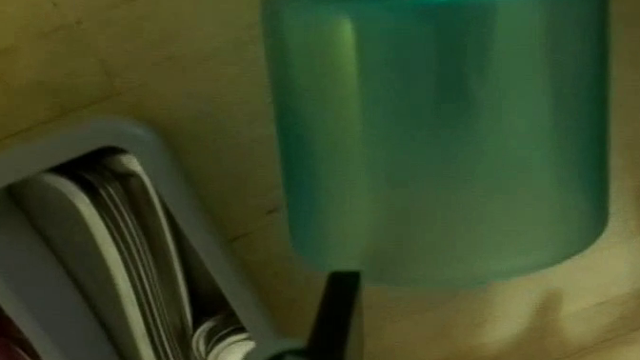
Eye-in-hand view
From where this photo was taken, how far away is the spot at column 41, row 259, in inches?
8.6 inches.
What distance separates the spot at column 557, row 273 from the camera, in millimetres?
255 millimetres.
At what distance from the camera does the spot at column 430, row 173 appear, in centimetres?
15.8 centimetres.
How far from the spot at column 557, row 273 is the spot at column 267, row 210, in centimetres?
11.1 centimetres.
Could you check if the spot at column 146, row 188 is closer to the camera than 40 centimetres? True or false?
True.
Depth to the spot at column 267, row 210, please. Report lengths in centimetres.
24.4 centimetres.
